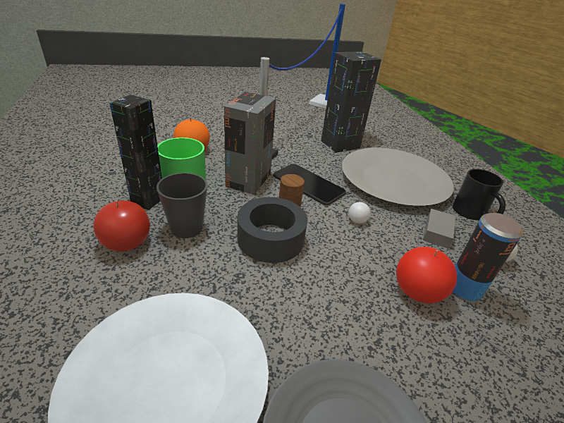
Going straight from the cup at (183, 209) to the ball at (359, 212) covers 30.7 centimeters.
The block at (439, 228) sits 63.6 centimeters from the camera.
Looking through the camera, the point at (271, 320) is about 48.1 centimeters away.
